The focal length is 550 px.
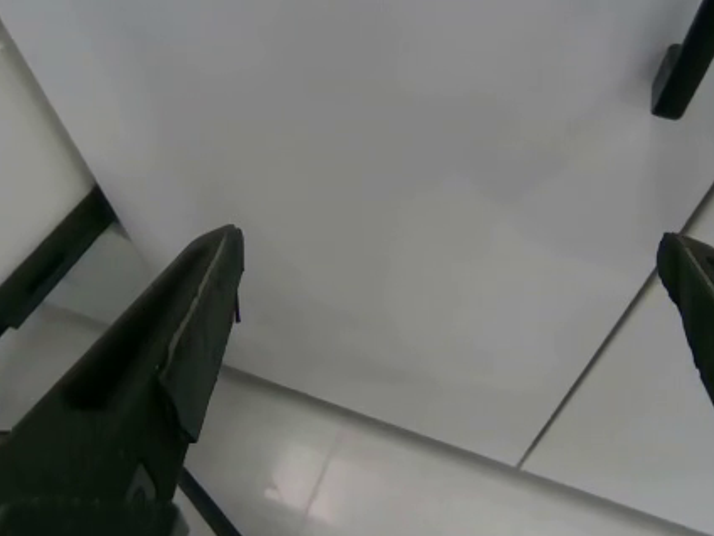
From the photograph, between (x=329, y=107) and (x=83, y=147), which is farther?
(x=83, y=147)

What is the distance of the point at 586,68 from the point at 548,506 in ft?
1.89

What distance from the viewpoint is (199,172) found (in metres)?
0.38

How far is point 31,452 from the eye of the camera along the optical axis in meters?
0.07

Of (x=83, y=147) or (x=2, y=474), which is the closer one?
(x=2, y=474)

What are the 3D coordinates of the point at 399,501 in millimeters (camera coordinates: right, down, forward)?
(52, 279, 666)

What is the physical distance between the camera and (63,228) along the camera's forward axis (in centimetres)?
46.4

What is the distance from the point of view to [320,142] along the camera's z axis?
0.31 meters

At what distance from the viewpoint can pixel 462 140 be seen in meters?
0.27

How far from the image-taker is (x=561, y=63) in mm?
220

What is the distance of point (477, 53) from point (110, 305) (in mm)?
560

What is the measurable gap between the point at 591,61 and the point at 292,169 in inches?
7.23

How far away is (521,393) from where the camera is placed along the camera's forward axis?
1.507 feet

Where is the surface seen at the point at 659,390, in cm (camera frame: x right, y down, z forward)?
(21.7, 8.8, 38.0)

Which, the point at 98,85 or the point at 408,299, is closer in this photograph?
the point at 98,85

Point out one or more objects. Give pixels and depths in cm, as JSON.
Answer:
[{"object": "white cabinet door", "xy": [383, 209], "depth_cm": 33.7}]

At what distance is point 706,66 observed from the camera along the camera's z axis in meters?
0.18

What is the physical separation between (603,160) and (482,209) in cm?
7.4
